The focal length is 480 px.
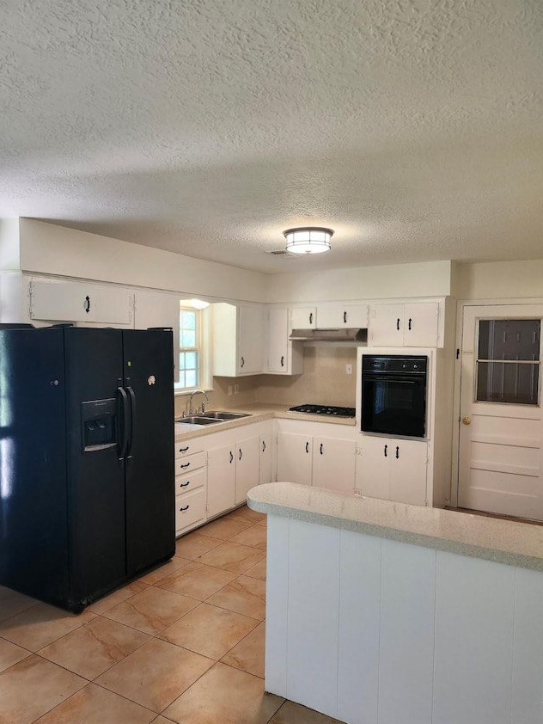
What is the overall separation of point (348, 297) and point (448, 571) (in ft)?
11.7

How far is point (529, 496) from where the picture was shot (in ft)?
15.0

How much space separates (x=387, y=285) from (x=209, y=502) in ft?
8.87

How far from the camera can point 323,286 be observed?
5170 millimetres

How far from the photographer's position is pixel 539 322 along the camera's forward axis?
4551 millimetres

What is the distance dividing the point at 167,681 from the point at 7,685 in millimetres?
755

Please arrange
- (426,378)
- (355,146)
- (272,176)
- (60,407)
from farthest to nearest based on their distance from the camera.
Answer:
(426,378) > (60,407) > (272,176) > (355,146)

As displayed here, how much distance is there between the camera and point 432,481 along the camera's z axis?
4443mm

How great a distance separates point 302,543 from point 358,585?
0.91ft

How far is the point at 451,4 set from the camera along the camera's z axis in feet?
3.62

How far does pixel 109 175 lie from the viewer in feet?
7.54

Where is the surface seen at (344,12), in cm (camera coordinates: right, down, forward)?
(17, -83, 113)

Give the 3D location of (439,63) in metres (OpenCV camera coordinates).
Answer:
(0.47, -0.83, 1.34)

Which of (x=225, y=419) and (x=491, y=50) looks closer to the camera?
(x=491, y=50)

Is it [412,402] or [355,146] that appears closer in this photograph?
[355,146]

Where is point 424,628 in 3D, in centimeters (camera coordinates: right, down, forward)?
(58, 100, 180)

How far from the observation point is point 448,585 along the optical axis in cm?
175

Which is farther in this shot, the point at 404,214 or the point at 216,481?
the point at 216,481

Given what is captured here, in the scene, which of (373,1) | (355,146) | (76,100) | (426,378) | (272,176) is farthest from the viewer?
(426,378)

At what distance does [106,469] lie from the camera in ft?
9.99

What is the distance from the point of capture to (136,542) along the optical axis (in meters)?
3.25

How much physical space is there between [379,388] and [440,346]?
0.69 m

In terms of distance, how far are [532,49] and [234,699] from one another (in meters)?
2.68
